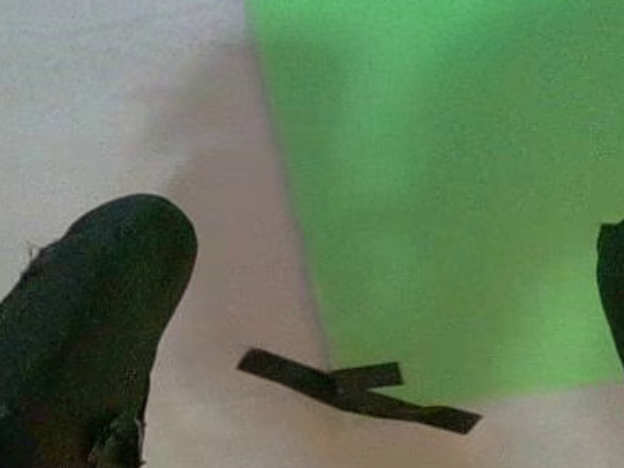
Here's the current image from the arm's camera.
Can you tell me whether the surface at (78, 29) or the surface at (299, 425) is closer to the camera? The surface at (78, 29), by the look of it.
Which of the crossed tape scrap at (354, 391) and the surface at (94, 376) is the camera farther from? The crossed tape scrap at (354, 391), by depth.
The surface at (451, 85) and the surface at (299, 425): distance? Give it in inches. They're about 7.5 in apart.
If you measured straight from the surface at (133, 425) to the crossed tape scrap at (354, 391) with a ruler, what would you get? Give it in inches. approx 9.5 in
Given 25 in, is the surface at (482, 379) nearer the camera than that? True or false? true
